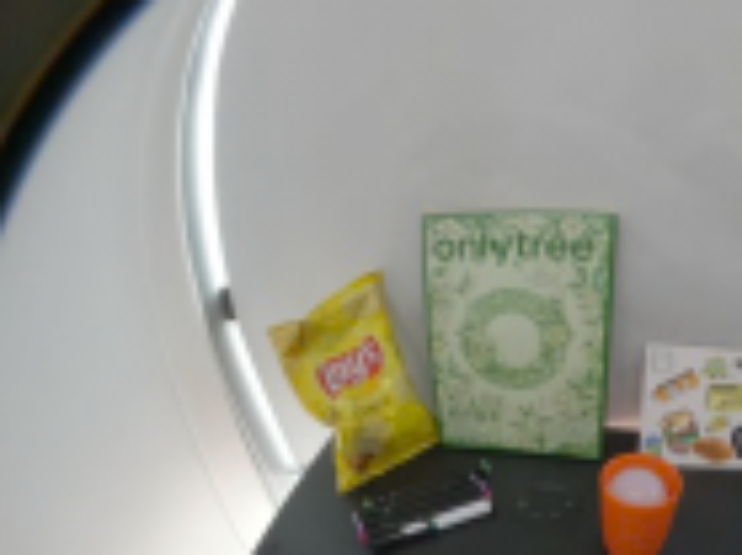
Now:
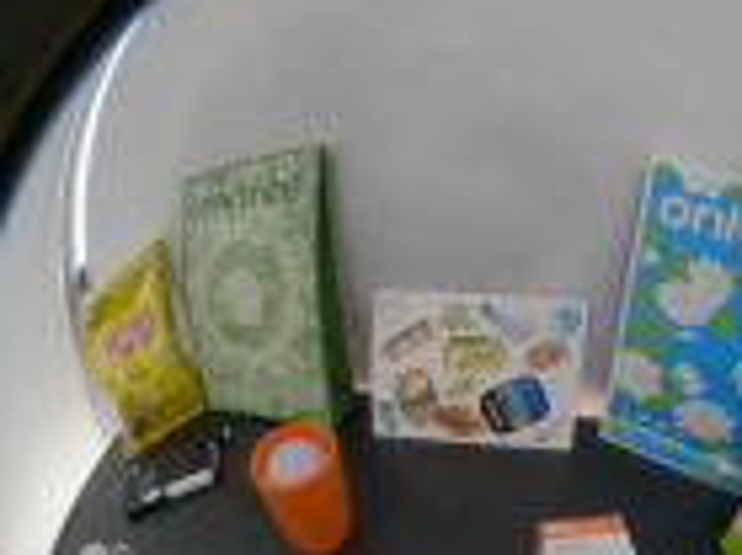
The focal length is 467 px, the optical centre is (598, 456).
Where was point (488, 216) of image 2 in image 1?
out of view
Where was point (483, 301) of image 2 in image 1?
[736, 356]
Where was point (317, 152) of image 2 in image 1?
[609, 220]
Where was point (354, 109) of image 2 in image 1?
[642, 186]
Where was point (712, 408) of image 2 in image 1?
out of view
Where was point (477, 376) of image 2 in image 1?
[730, 414]
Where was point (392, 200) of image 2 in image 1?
[672, 271]
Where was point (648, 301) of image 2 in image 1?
out of view
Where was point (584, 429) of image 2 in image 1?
out of view
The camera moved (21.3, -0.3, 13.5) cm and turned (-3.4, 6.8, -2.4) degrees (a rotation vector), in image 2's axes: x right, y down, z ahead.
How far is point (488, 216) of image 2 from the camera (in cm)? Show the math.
Match in image 1: out of view, so can't triangulate
Depth ≈ 35.3 cm
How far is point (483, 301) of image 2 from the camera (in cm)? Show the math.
Match in image 1: (736, 356)
Lens distortion: too large to triangulate
Depth ≈ 40.3 cm
